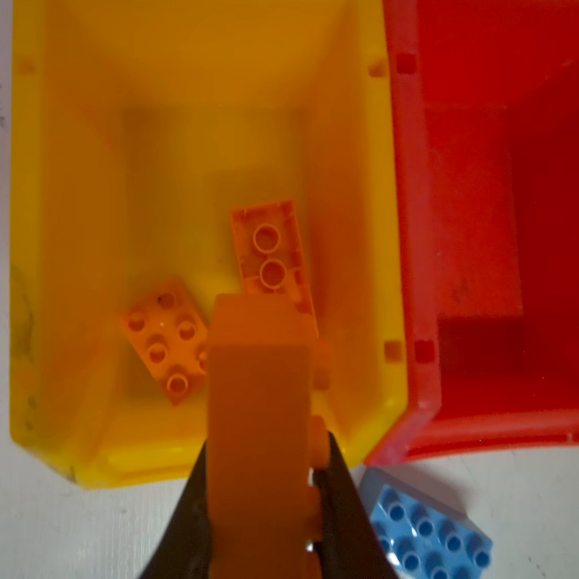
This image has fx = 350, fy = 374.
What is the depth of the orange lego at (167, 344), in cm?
15.6
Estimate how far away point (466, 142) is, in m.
0.200
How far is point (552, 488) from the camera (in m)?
0.197
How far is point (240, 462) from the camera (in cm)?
6.5
